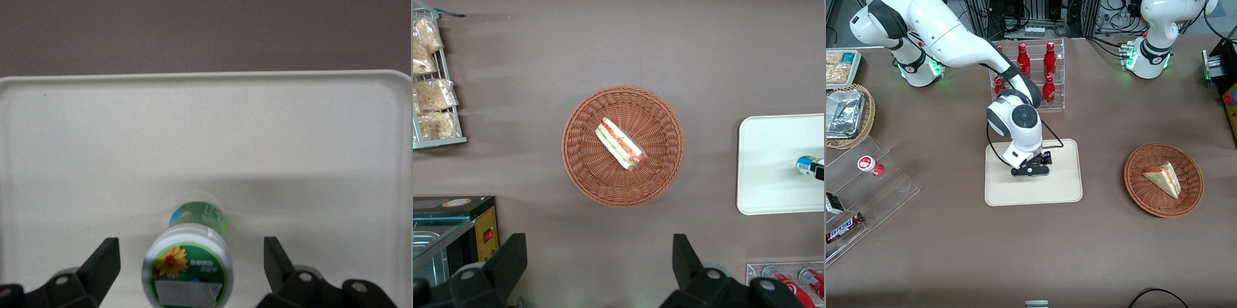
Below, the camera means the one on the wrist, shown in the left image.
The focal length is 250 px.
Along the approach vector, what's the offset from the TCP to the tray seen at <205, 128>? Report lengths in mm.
76mm
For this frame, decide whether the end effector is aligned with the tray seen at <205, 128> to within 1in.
no
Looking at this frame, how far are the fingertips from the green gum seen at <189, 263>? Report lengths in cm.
1.6cm
